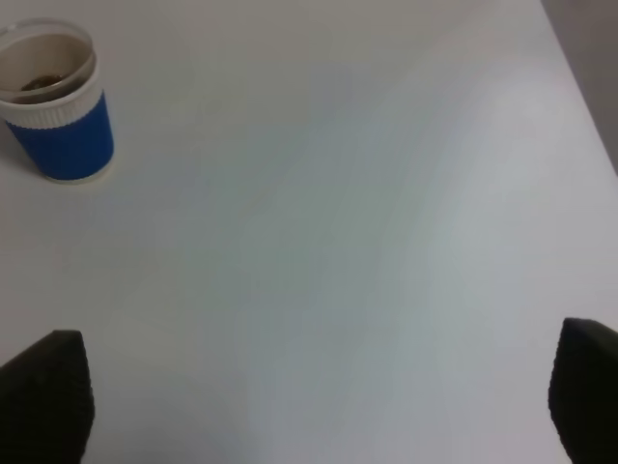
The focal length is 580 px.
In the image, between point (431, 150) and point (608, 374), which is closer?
point (608, 374)

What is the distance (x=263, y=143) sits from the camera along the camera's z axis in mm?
472

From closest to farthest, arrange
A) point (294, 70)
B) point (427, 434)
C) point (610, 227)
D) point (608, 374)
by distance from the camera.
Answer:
point (608, 374), point (427, 434), point (610, 227), point (294, 70)

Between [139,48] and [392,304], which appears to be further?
[139,48]

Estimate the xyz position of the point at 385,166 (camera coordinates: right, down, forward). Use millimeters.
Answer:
(63, -55, 462)

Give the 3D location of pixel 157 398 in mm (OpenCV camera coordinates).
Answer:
(-88, 96, 346)

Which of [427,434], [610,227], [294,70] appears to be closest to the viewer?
[427,434]

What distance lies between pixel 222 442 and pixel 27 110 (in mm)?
236

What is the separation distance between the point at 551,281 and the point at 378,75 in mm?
238

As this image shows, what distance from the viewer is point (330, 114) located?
0.496 m

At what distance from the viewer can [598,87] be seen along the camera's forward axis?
0.767 meters

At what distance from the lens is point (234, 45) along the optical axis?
54.5 cm

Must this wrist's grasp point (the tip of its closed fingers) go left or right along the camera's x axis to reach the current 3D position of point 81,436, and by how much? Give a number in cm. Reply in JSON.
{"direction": "left", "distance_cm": 4.8}

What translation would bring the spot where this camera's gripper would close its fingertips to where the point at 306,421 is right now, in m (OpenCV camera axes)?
(-0.005, 0.078, 0.221)

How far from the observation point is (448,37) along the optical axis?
565 mm

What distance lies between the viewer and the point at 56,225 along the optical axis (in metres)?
0.417

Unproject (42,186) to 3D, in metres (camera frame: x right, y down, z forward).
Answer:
(-0.197, -0.037, 0.438)

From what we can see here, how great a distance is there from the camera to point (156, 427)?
1.101 ft

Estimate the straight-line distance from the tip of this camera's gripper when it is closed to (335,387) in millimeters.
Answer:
242

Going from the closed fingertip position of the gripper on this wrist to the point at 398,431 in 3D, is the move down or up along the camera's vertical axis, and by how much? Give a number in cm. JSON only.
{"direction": "down", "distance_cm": 8.3}

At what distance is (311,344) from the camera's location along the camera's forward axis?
369mm

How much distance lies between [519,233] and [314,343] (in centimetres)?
17.6

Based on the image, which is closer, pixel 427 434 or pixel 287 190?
pixel 427 434

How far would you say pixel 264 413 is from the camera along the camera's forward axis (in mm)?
343

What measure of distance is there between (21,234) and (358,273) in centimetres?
23.7

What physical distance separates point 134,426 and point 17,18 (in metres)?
0.418

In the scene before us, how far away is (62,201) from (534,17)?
1.565 ft
